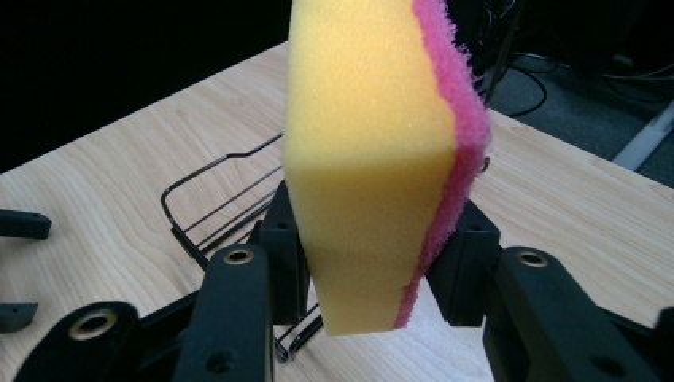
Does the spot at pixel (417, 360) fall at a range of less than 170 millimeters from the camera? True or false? false
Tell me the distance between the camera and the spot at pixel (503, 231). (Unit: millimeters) The distance from the camera to the spot at pixel (503, 231) is 268 millimeters.
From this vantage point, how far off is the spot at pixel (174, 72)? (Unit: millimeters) The distance from the camera to the spot at pixel (174, 72) is 598 millimeters.
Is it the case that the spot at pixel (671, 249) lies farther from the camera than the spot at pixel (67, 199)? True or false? false
